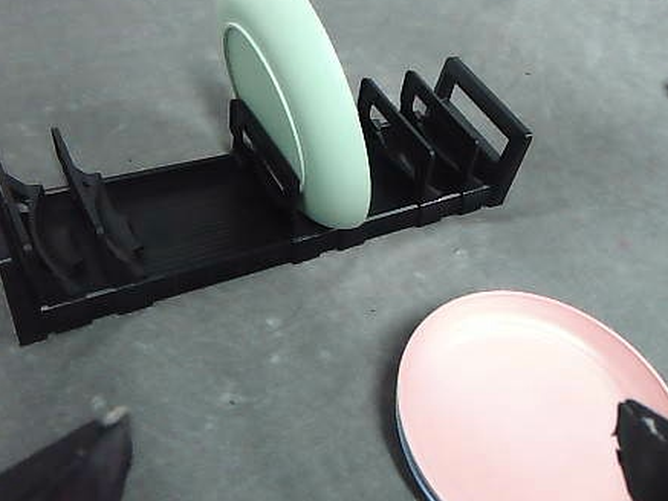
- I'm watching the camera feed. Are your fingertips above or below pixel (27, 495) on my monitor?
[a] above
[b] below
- a
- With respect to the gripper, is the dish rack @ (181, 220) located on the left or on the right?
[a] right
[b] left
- b
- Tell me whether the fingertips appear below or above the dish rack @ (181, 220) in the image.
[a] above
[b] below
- b
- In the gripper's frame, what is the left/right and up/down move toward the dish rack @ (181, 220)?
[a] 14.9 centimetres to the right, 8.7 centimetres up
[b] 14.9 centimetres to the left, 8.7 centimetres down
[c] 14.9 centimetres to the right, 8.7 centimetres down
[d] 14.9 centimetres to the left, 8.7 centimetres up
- b
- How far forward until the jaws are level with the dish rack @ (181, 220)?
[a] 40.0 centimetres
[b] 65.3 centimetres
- a
